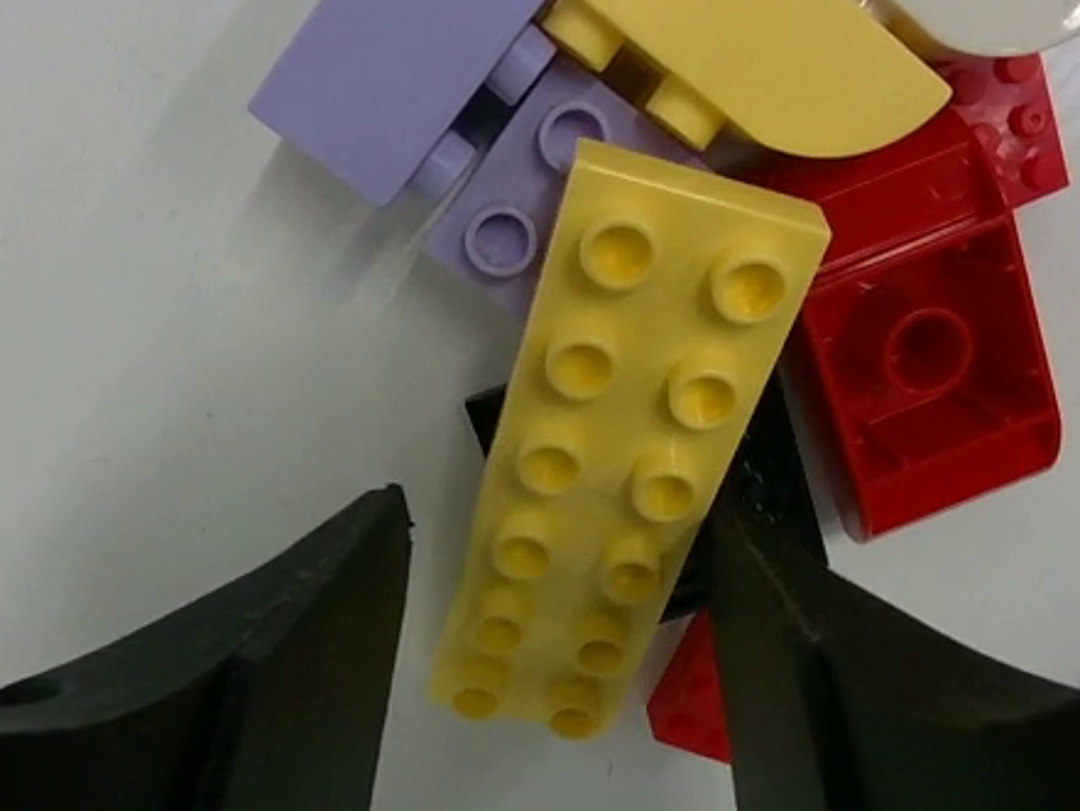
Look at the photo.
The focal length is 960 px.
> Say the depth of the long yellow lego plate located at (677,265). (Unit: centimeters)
It's roughly 11.5 centimeters from the lens.
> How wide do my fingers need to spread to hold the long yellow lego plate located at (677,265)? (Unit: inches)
About 1.2 inches across.
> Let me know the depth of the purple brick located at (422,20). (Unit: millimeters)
Roughly 107 millimeters.
